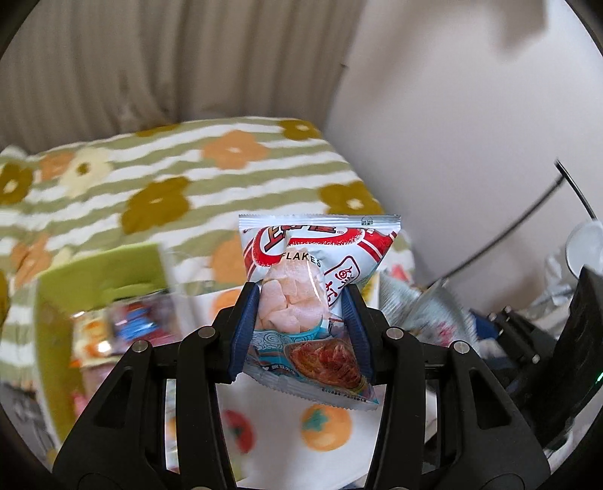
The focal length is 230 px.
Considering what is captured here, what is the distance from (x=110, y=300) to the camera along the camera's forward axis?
0.263m

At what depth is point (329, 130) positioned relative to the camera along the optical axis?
48.79 inches

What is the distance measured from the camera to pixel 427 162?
2.511 feet

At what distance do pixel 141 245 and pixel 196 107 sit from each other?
3.177 feet

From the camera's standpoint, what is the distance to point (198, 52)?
2.318ft

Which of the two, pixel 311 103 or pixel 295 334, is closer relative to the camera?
pixel 295 334

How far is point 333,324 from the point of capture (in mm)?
108

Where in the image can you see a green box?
(102, 279)

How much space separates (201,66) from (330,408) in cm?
122.6

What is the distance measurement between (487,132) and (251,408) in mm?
920

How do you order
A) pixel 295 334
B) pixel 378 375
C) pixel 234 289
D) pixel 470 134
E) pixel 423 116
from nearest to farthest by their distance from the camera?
pixel 378 375 < pixel 295 334 < pixel 234 289 < pixel 470 134 < pixel 423 116

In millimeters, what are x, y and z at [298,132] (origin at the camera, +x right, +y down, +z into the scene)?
(-14, -502, 1087)

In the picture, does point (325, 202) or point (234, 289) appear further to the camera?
point (325, 202)

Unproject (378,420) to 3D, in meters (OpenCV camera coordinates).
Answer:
(0.130, 0.313, 0.276)

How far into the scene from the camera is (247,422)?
24.3 centimetres

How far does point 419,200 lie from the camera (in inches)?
33.20

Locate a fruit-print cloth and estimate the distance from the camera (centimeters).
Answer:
(328, 430), 25.8 centimeters

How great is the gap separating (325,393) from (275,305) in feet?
0.189

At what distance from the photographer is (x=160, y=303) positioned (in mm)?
264

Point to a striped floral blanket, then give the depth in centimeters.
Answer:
(170, 181), 70.6 centimeters

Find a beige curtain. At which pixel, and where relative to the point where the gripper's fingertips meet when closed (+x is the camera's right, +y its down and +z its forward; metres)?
(151,64), offset (-0.631, -0.743, 0.496)
